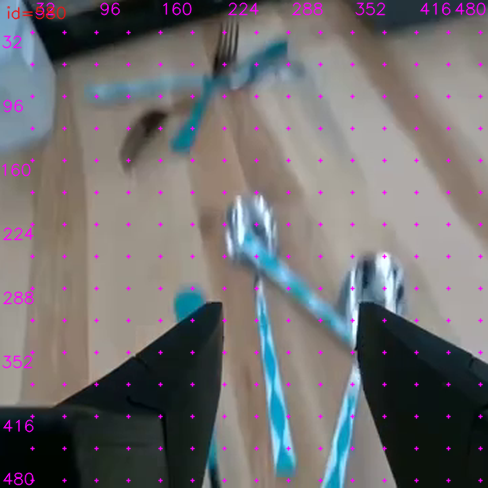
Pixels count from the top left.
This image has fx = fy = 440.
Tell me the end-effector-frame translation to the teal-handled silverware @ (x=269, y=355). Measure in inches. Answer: 0.0 in to the left / 3.8 in down / 4.9 in forward
